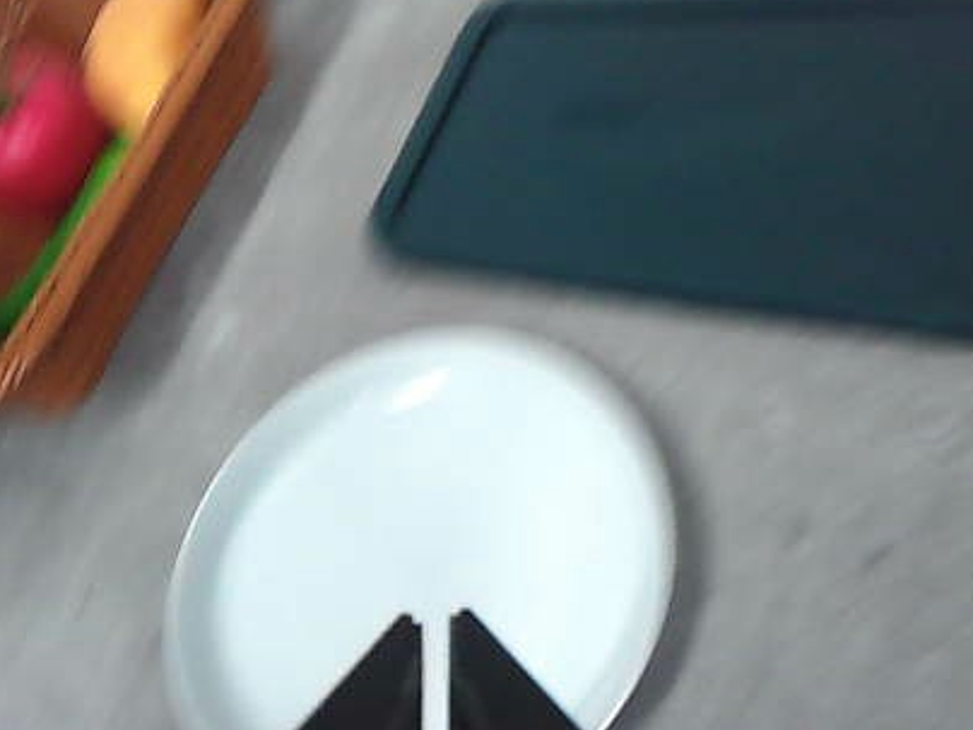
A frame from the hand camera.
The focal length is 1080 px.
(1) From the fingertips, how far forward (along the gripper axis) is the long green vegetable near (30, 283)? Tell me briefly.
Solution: It's 15.0 inches.
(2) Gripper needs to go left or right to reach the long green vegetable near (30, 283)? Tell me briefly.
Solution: Hmm, left.
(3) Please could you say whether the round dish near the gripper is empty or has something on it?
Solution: The dish is empty.
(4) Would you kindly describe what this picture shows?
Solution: A blurry view from above shows a round white plate beneath dark gripper tips on a grey surface, with a dark blue-green tray at the upper right and a brown basket of colourful produce-like items at the upper left.
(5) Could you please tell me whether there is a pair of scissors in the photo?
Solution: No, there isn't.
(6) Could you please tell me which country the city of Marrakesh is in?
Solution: Morocco
